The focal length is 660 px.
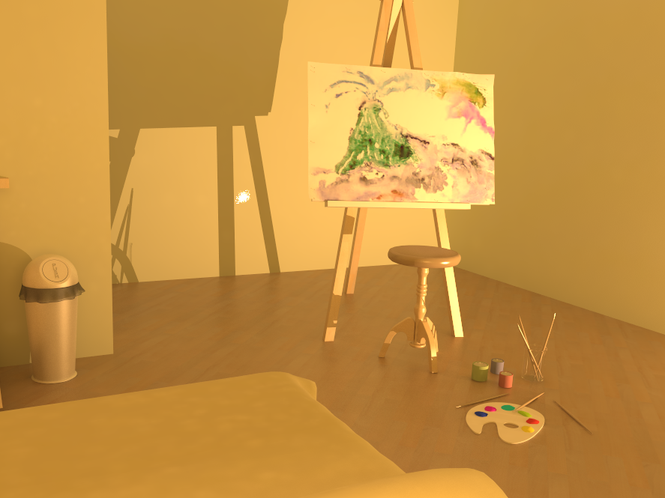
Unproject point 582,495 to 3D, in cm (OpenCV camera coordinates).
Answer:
(80, 79, 210)

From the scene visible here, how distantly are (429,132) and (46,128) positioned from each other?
1895 millimetres

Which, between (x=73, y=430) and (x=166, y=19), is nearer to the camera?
(x=73, y=430)

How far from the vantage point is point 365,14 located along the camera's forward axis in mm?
5047

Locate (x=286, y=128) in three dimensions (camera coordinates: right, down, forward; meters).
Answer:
(-0.34, -0.89, 4.91)

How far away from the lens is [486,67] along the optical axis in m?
5.17

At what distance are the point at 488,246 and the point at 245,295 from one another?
6.65ft

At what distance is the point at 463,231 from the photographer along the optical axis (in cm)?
549

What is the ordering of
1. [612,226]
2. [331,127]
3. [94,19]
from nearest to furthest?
1. [94,19]
2. [331,127]
3. [612,226]

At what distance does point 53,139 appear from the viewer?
9.50ft

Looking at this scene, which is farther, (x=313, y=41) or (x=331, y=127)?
(x=313, y=41)

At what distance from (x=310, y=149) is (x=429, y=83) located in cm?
76

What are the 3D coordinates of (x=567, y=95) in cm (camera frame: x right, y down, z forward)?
(158, -104, 448)

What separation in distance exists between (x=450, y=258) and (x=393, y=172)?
0.69 m

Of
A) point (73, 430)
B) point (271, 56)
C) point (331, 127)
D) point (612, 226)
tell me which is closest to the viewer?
point (73, 430)

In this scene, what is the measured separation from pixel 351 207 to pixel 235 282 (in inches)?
58.3

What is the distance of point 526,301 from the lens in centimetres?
455

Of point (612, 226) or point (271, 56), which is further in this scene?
point (271, 56)

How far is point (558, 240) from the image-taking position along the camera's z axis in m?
4.61

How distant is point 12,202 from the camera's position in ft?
9.40

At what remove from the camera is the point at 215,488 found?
1.28 metres

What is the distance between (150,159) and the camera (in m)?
4.49

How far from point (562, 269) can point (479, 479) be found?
355cm
